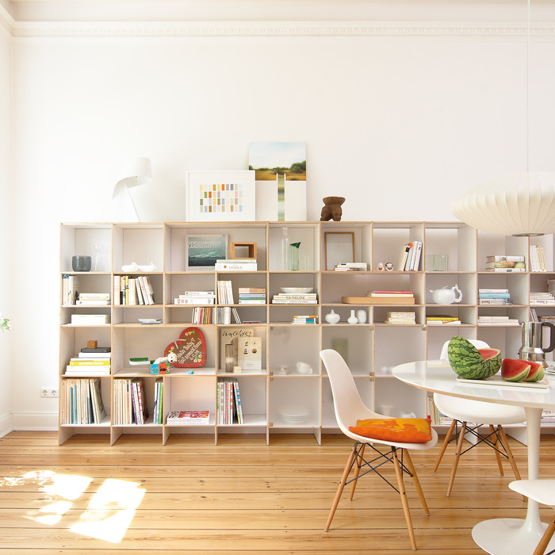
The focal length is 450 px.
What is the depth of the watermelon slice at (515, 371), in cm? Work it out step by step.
Opposite edges: (500, 369), (530, 369)
Actual size ~ 14.7 cm
Apparent size = 530 - 500 = 30 px
Distance = focal length * actual size / apparent size = 450 * 14.7 / 30 = 220.5 cm
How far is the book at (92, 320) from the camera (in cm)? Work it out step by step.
Opposite edges: (71, 319), (109, 319)
Actual size ~ 31.8 cm
Apparent size = 109 - 71 = 38 px
Distance = focal length * actual size / apparent size = 450 * 31.8 / 38 = 376.6 cm
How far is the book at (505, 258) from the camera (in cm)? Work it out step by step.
Opposite edges: (486, 259), (524, 258)
Actual size ~ 31.5 cm
Apparent size = sqrt((524 - 486)**2 + (259 - 258)**2) = 38 px
Distance = focal length * actual size / apparent size = 450 * 31.5 / 38 = 373.0 cm
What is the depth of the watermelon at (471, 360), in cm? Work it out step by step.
Opposite edges: (448, 358), (502, 358)
Actual size ~ 26.7 cm
Apparent size = 502 - 448 = 54 px
Distance = focal length * actual size / apparent size = 450 * 26.7 / 54 = 222.5 cm
